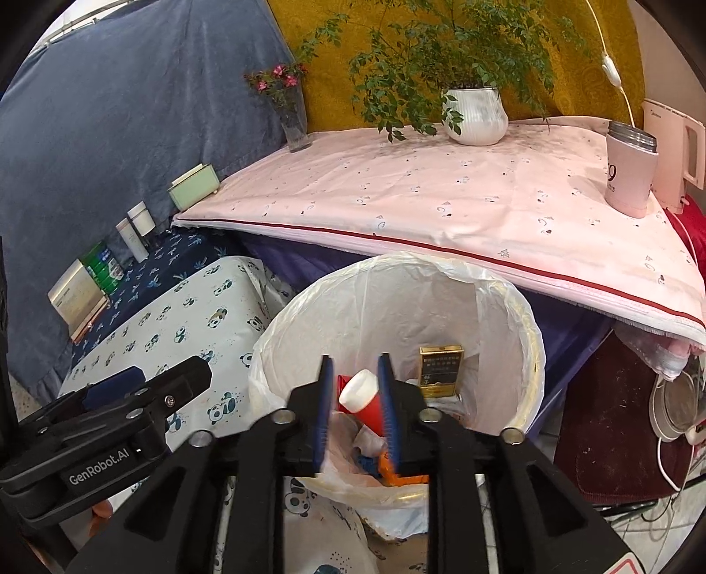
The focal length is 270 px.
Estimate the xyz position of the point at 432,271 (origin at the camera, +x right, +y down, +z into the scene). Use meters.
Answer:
(0.083, -0.027, 0.287)

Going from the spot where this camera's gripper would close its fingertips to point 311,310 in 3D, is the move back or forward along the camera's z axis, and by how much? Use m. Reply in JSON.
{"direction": "forward", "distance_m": 0.172}

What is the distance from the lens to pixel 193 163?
0.89 metres

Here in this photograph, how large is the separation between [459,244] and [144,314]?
563mm

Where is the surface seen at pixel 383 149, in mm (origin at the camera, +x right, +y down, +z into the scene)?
(71, -370, 615)

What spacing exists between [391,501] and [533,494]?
0.12 m

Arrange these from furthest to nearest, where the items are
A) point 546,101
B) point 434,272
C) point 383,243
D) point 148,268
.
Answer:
point 148,268 > point 546,101 > point 383,243 > point 434,272

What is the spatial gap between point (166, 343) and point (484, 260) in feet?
1.41

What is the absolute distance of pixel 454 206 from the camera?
31.1 cm

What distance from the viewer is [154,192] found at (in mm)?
815

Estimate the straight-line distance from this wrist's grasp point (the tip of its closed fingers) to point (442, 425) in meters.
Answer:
0.06

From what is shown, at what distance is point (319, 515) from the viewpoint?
0.15m

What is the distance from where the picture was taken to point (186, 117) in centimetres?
76.3

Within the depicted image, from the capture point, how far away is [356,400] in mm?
287

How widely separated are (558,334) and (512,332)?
321 mm

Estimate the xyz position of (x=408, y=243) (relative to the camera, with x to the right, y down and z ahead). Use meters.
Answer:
(0.060, -0.060, 0.299)

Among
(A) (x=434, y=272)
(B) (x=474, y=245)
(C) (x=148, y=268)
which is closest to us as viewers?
(B) (x=474, y=245)

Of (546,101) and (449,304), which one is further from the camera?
(546,101)

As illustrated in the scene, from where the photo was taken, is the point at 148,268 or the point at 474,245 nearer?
the point at 474,245

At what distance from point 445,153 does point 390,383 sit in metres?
0.55

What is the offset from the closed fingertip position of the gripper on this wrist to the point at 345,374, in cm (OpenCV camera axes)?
(-1.4, 7.0, 23.7)

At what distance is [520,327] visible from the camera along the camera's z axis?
196 millimetres

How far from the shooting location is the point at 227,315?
0.34 m

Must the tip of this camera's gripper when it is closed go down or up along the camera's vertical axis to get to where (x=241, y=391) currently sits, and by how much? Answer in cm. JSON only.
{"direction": "down", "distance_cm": 5.4}

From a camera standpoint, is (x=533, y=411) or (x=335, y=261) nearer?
(x=533, y=411)

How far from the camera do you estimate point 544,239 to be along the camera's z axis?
22.0 centimetres

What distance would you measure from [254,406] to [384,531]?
16.2 cm
